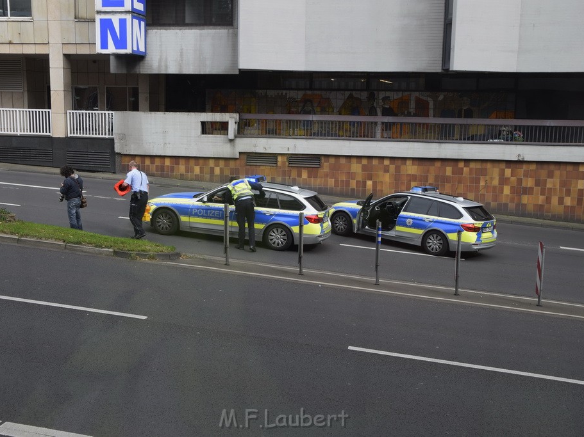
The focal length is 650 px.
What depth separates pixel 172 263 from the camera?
39.2 feet

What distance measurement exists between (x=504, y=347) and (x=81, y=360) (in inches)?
209

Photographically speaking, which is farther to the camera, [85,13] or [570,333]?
[85,13]

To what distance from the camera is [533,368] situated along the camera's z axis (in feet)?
25.7

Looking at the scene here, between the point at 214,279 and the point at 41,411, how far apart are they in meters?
5.15

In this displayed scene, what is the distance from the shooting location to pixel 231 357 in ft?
24.3

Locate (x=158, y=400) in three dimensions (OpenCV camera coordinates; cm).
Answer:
(-129, 176, 623)

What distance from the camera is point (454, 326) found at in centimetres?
940

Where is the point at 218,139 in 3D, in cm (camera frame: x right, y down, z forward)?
(-270, -288, 2372)

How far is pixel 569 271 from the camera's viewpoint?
14702mm

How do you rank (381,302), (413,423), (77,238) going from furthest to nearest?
1. (77,238)
2. (381,302)
3. (413,423)

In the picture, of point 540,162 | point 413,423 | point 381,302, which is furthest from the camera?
point 540,162

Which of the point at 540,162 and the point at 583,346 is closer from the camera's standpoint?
the point at 583,346

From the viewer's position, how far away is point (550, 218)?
886 inches

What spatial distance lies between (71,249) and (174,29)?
14.4 meters

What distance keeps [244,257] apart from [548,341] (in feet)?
21.0

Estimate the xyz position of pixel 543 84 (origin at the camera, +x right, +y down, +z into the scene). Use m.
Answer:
(9.77, -5.23, 25.38)

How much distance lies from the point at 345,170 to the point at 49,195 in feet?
33.6

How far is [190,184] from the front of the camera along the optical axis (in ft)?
76.2

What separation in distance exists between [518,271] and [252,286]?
6.59m

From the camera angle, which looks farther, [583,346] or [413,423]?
[583,346]

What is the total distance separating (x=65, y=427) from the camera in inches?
223

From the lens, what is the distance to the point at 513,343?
8.80m
